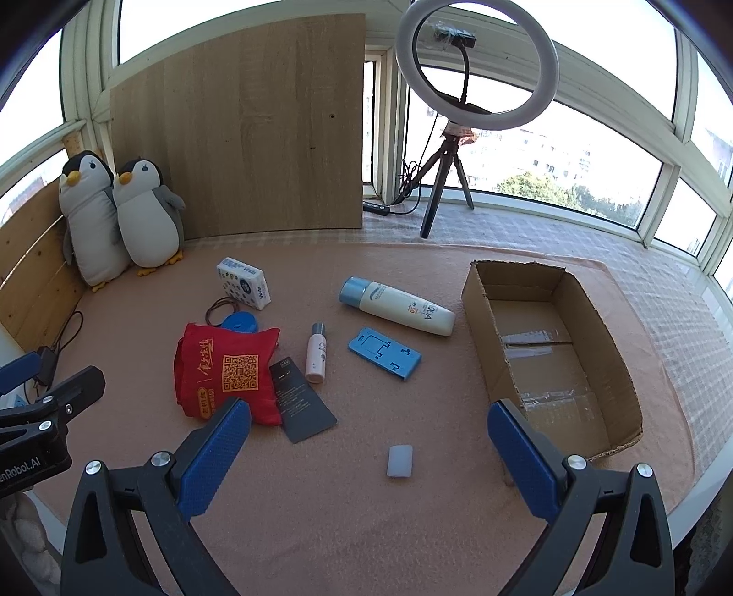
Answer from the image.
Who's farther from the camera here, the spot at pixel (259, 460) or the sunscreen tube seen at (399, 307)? The sunscreen tube seen at (399, 307) sits farther back.
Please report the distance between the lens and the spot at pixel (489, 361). 0.275 metres or so.
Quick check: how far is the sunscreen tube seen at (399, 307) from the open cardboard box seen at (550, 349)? approx 0.209 metres
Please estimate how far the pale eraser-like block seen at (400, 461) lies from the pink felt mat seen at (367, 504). Straight line: 0.050 metres.
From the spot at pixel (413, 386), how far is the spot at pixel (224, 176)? Estimated: 0.468 metres.
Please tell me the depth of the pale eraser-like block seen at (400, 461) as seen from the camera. It's roughly 0.228 metres from the lens.
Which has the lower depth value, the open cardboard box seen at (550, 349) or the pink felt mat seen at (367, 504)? The nearer one is the pink felt mat.
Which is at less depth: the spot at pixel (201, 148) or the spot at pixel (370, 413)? It's the spot at pixel (370, 413).
